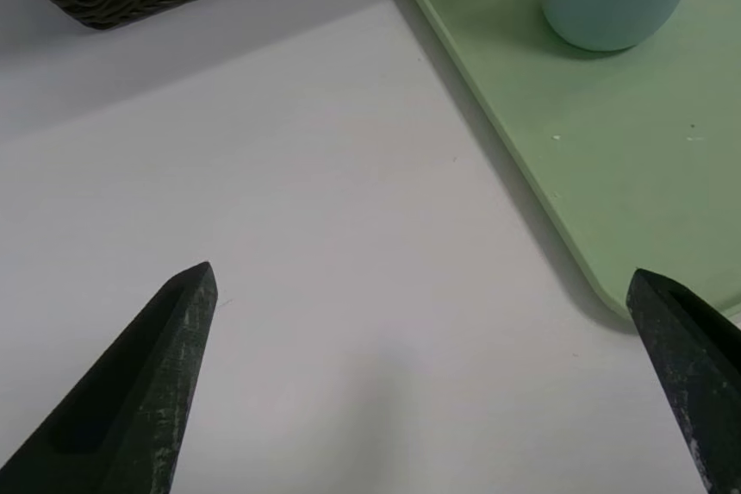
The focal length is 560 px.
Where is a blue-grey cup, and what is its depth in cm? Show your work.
Location: (602, 19)
Endpoints: (547, 19), (667, 19)
Apparent size = 667 - 547 = 120 px
True size: about 5.4 cm
Depth = focal length * true size / apparent size = 560 * 5.4 / 120 = 25.2 cm
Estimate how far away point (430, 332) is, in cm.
23.2
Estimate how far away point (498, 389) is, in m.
0.223
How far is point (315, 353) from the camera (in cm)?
23.1
